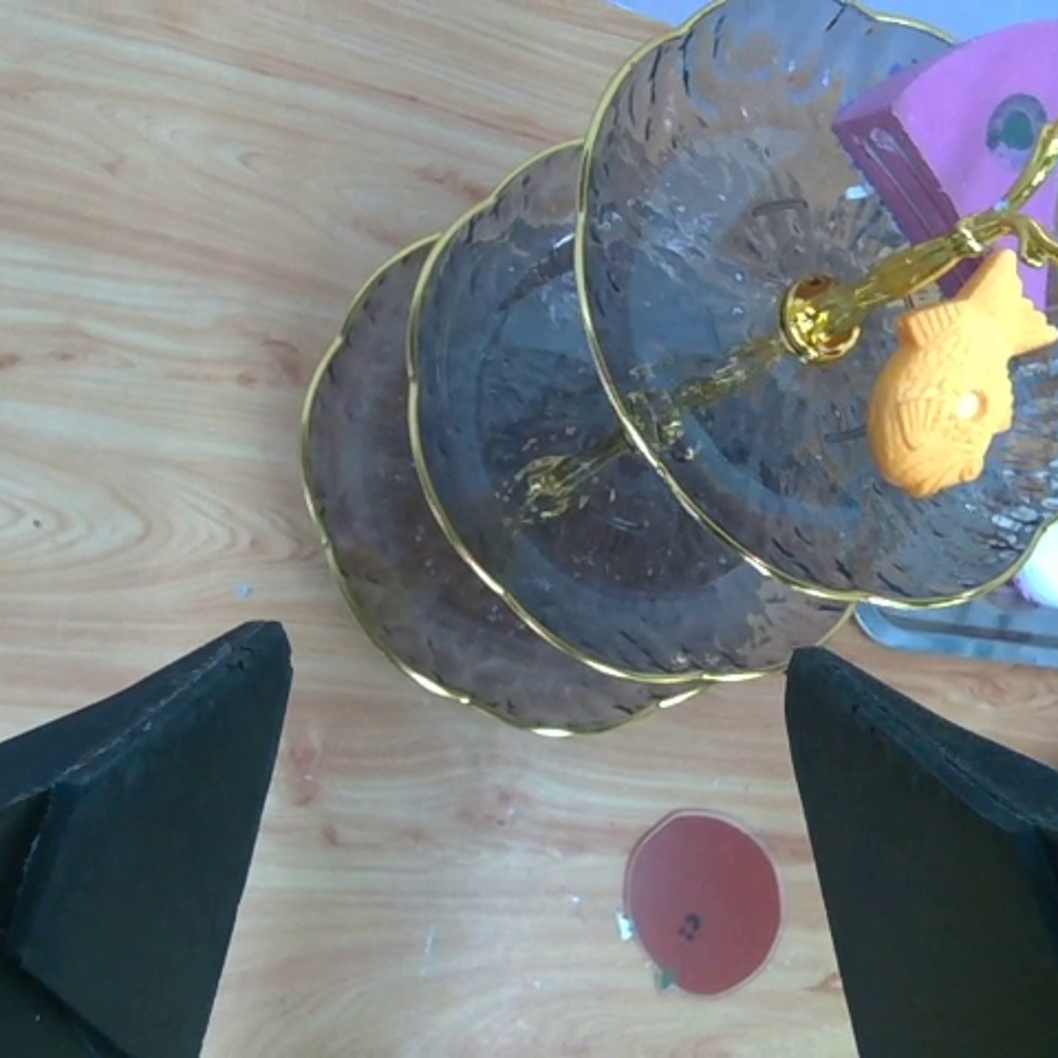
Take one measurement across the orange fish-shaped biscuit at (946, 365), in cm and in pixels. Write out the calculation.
True size: about 3.3 cm
Edges: (899, 340), (1012, 400)
Apparent size = sqrt((1012 - 899)^2 + (400 - 340)^2) = 128 px
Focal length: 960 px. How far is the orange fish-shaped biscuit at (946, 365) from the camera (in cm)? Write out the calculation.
Distance from the camera = focal length * true size / apparent size = 960 * 3.3 / 128 = 24.8 cm
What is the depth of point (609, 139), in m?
0.216
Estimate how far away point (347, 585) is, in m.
0.396
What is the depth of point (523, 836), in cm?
43.4
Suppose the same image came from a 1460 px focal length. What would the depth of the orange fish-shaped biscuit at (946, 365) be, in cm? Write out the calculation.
Distance from the camera = focal length * true size / apparent size = 1460 * 3.3 / 128 = 37.6 cm
